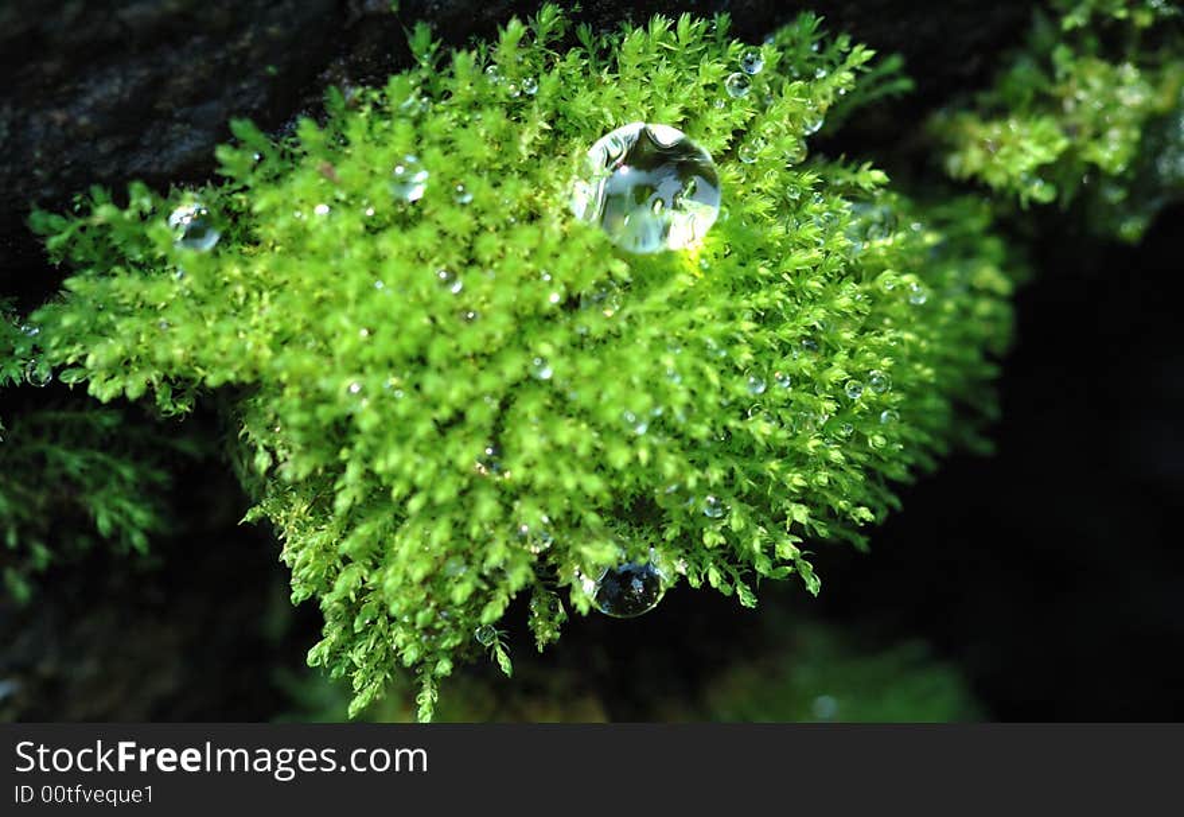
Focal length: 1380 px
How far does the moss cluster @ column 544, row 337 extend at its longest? About 3.4 cm
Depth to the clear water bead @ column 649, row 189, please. About 4.7 cm
